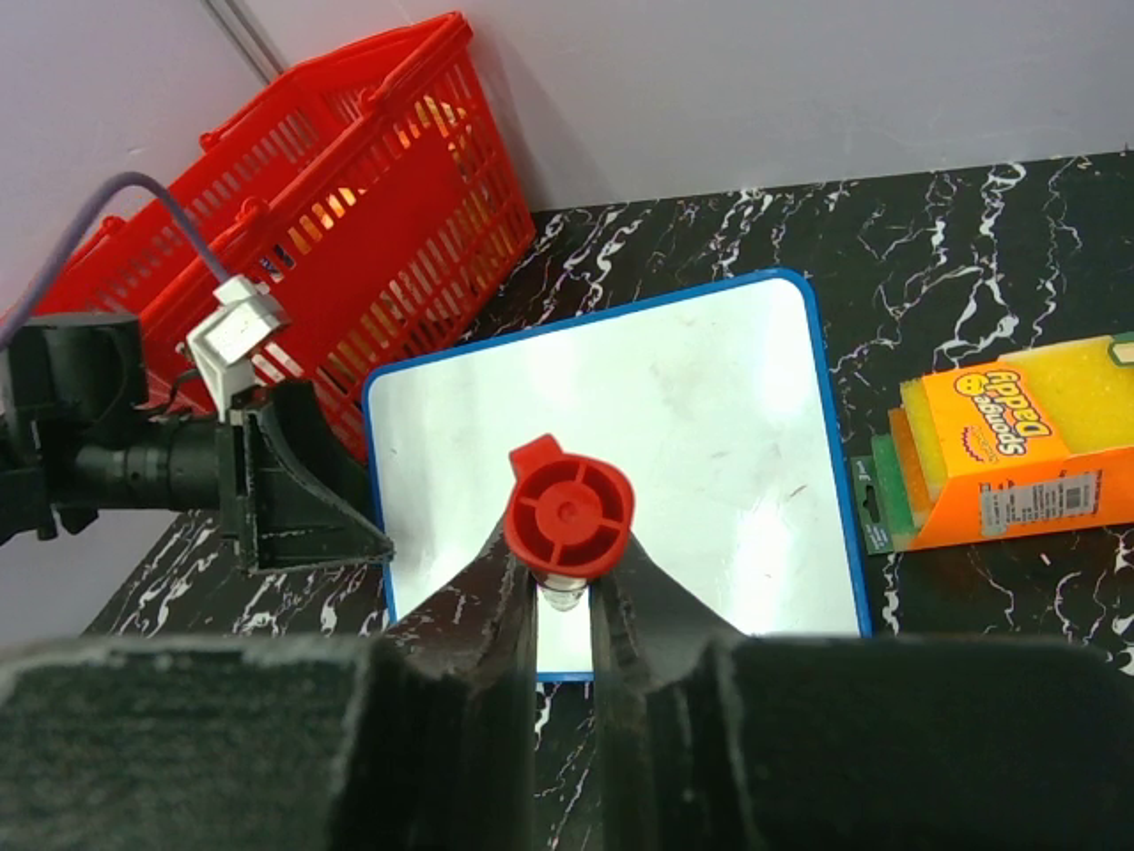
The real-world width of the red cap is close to 1.8 centimeters.
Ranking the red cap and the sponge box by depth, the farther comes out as the sponge box.
